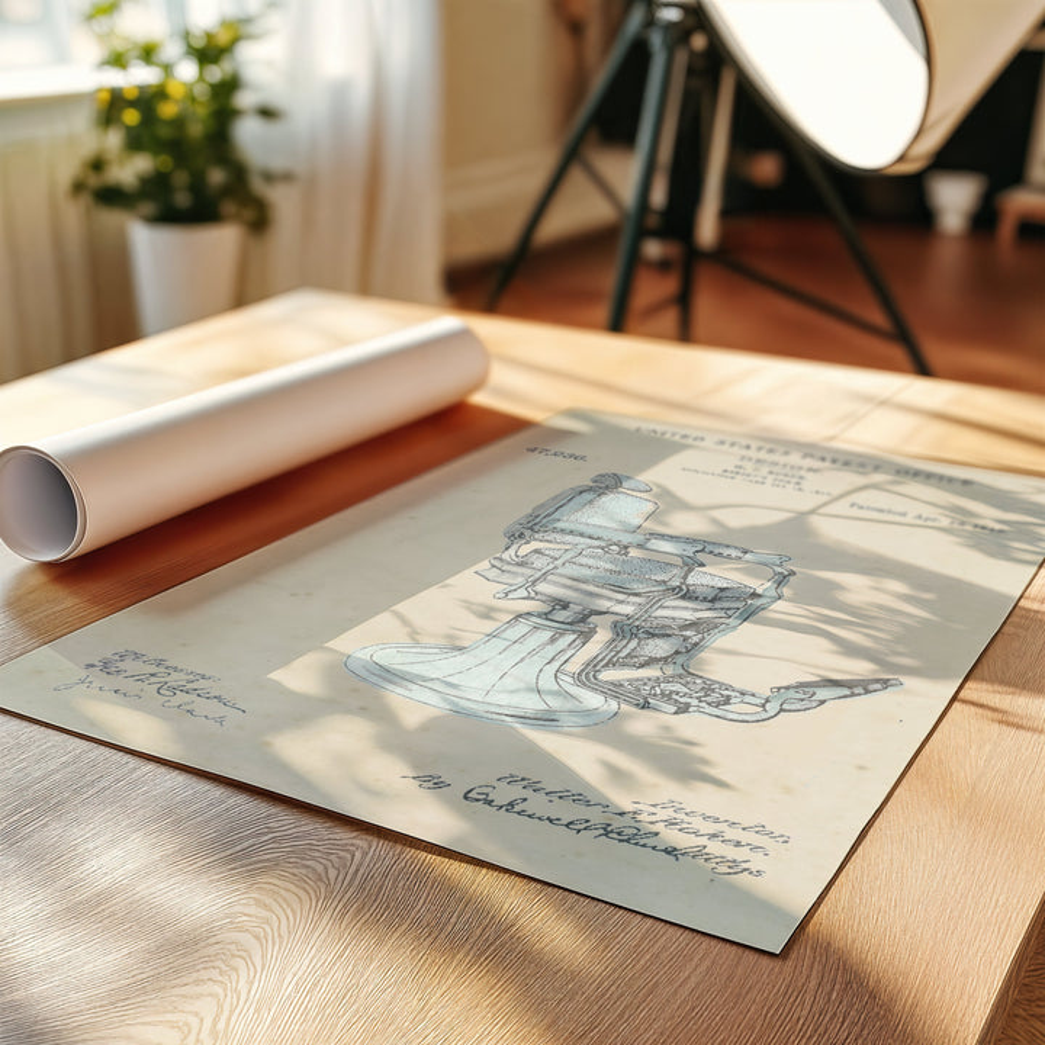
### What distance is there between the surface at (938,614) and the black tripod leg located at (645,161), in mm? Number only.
1506

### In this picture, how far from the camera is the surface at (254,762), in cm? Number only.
219.2

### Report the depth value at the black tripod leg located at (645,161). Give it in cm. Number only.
370.2

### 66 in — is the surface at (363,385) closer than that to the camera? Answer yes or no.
no

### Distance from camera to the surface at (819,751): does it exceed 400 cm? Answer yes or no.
no

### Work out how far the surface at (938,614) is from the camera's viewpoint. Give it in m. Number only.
2.417

